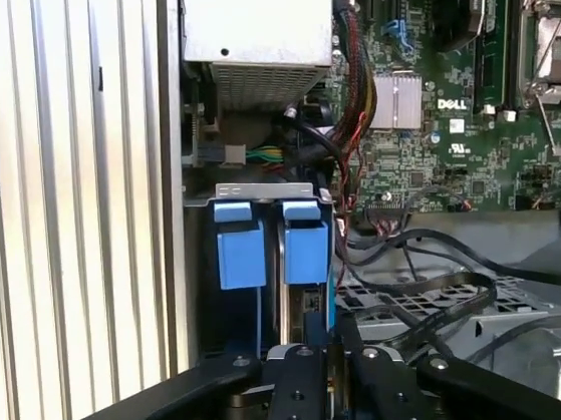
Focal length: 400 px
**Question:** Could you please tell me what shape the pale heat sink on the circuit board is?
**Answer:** Roughly square

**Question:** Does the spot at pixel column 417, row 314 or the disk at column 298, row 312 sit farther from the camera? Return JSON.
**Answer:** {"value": "spot at pixel column 417, row 314"}

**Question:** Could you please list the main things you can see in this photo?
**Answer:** I can see a green circuit board, a metal power supply, two blue plastic pieces, several cables, a ridged pale panel and a black gripper.

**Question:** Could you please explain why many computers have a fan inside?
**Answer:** A fan moves air through the computer to carry heat away from its parts.

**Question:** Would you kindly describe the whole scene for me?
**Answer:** This is a view into an open desktop computer, with a green circuit board at the upper right and a metal power supply at the top. Two blue plastic pieces sit in a bay near the middle, and bundles of cables run beside them. A ridged, pale panel fills the left side, and a black gripper reaches in from the bottom.

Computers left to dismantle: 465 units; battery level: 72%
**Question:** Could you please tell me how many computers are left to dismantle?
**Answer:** There are 465 units left to dismantle.

